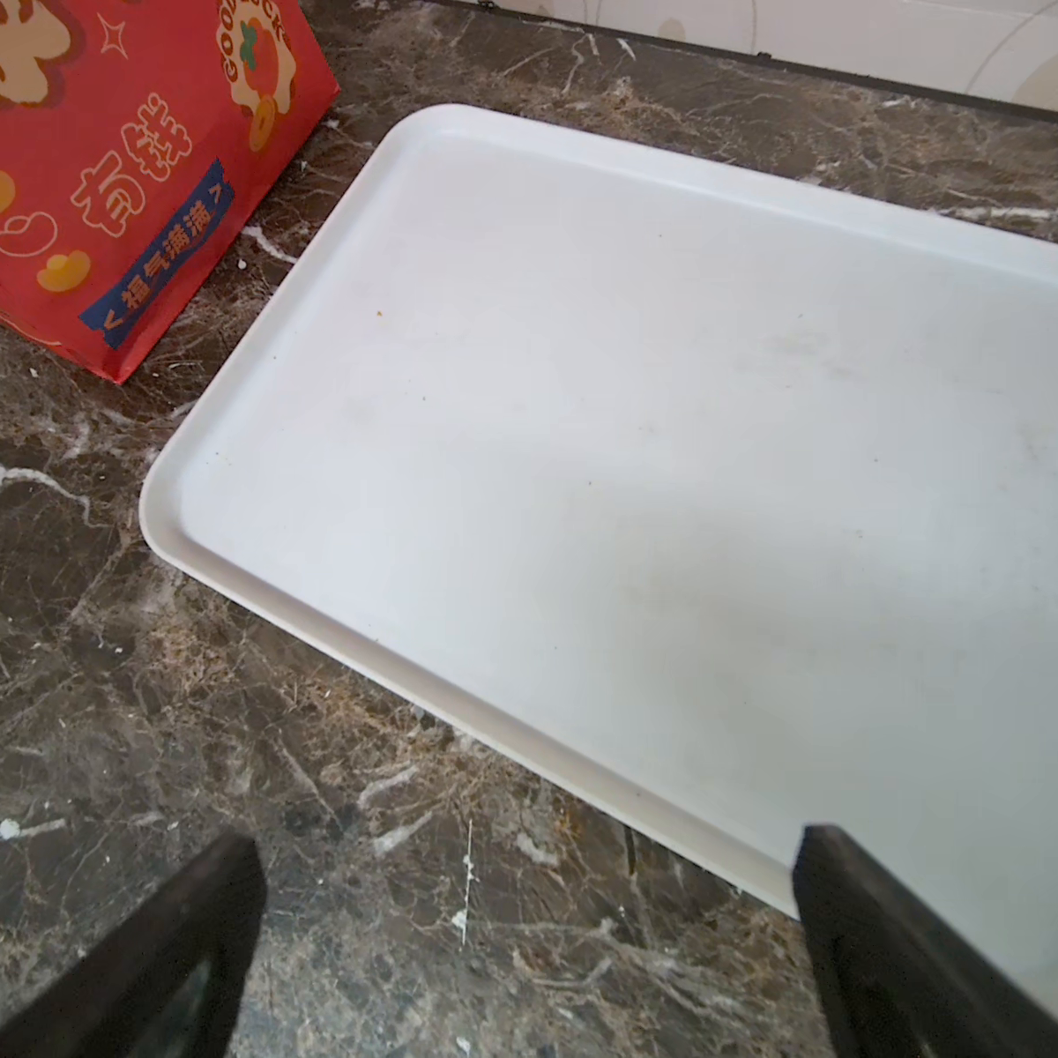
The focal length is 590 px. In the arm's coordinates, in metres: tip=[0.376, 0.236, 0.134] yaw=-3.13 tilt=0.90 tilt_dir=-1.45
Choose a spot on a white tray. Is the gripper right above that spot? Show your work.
White tray: pixel (692, 413)
Where the gripper would land: (572, 835)
Gap right in the picture ≈ 0.057 m
Gap up in the picture ≈ 0.150 m
Picture right, in the arm's axes = (cos(yaw), sin(yaw)) = (cos(-3.13), sin(-3.13)) = (-1.000, -0.012)
Picture up, in the arm's axes = (-sin(yaw), cos(yaw)) = (0.012, -1.000)
Move = gap right × picture right + gap up × picture up = 0.057 × (-1.000, -0.012) + 0.150 × (0.012, -1.000) = (-0.055, -0.151) m
Target = tip + move = (0.376, 0.236) + (-0.055, -0.151) = (0.321, 0.085) m
Length of the move = √((-0.055)² + (-0.151)²) = 0.161 m
Lined up (within 0.02 m)? 0.161 ≥ 0.02, so no
